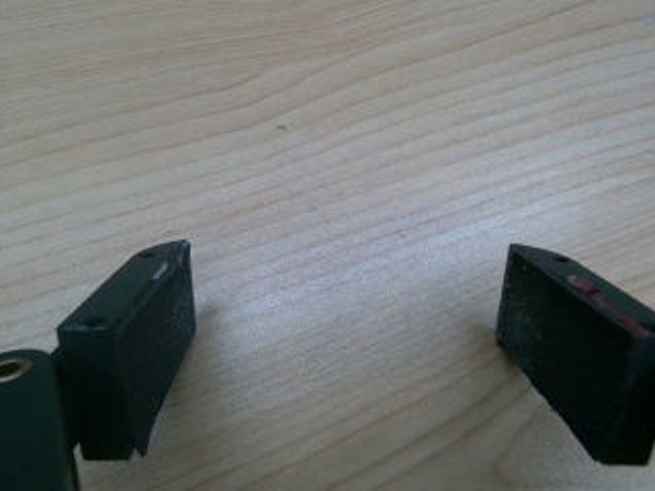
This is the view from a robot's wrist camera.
Which is closer to where the photo was taken from, the spot at pixel (475, 62) or the spot at pixel (201, 322)?
A: the spot at pixel (475, 62)
B: the spot at pixel (201, 322)
Answer:
B
Which is closer to where the photo was taken from, the spot at pixel (396, 449) or the spot at pixel (7, 185)?
A: the spot at pixel (396, 449)
B: the spot at pixel (7, 185)
Answer:
A
Along the viewing direction, how far away is the spot at pixel (406, 201)?
A: 130mm
B: 211mm
C: 49mm
D: 80mm
Answer:
A
Estimate the camera's range to the spot at pixel (400, 176).
A: 65mm
B: 134mm
Answer:
B
Estimate the camera's range to the spot at pixel (5, 129).
A: 344mm
B: 215mm
C: 551mm
D: 134mm
Answer:
D
distance the spot at pixel (396, 449) and the spot at pixel (400, 176)
A: 26mm
B: 125mm
C: 74mm
D: 44mm
Answer:
C
Can you measure the spot at pixel (475, 62) to the spot at pixel (5, 129)?
A: 158mm
B: 74mm
C: 108mm
D: 51mm
Answer:
A
How distant is the spot at pixel (7, 185) from the spot at pixel (201, 322)?
A: 74mm
B: 112mm
C: 49mm
D: 33mm
Answer:
A
